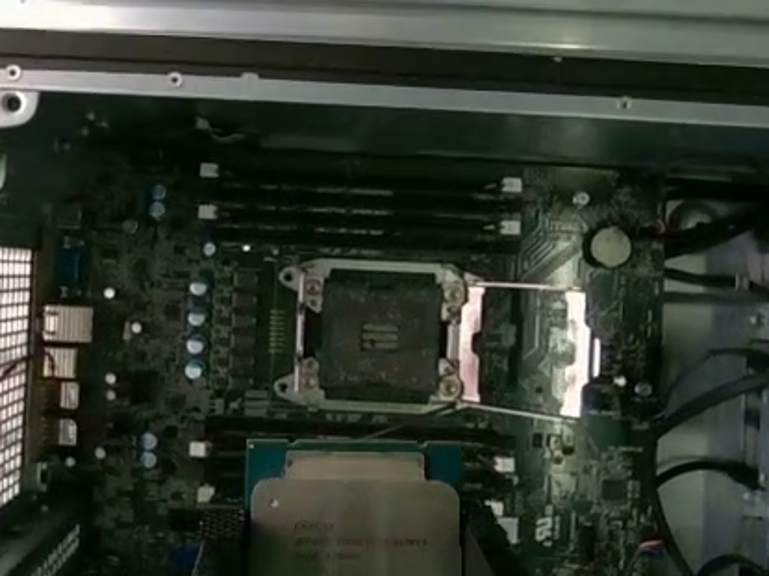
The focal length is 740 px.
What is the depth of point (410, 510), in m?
0.15
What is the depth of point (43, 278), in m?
0.35
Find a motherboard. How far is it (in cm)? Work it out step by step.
Position in the image: (269, 293)
Edges: (44, 360), (653, 389)
Size in the image = √((653 - 44)² + (389 - 360)²) = 610 px
True size ≈ 29.9 cm
Depth = focal length × true size / size in the image = 740 × 29.9 / 610 = 36.3 cm
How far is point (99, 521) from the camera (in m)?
0.37
